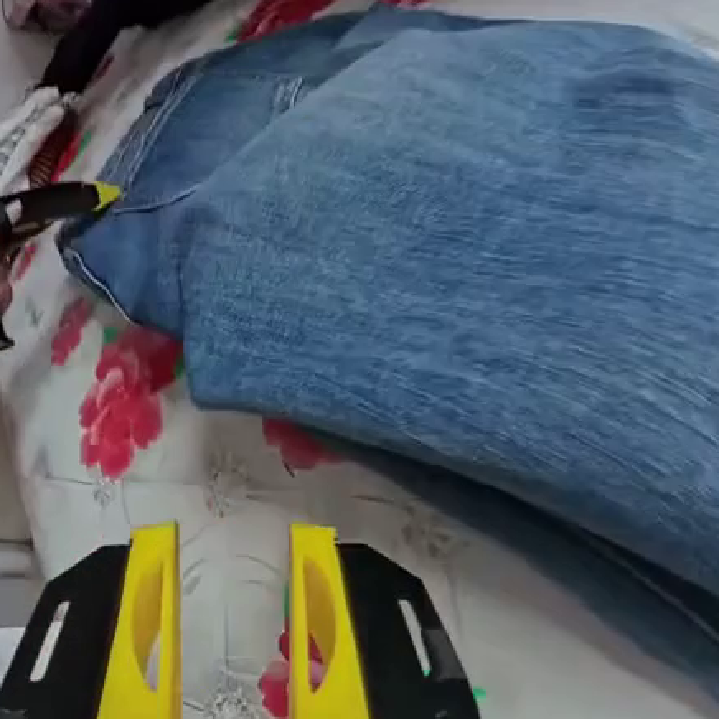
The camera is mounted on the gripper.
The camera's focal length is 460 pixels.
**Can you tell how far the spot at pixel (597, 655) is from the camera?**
13.3 centimeters, roughly.

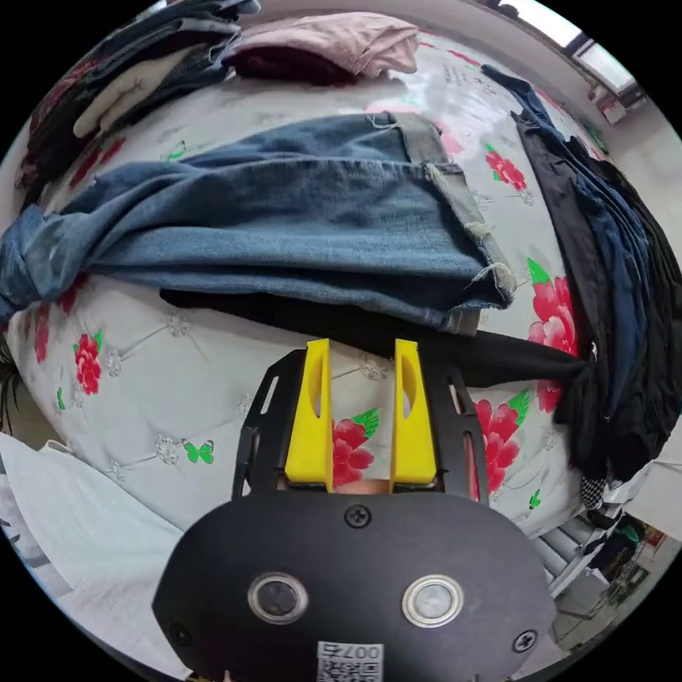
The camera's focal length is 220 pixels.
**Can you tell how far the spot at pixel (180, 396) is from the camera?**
20.4 centimeters, roughly.

